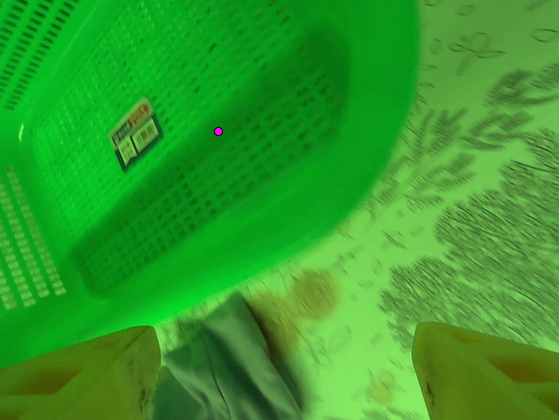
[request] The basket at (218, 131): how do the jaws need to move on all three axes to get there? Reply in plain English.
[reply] Expressed in the hand's own frame, the displacement to the basket at (218, 131) is 1.6 inches left, 0.9 inches up and 6.1 inches forward.
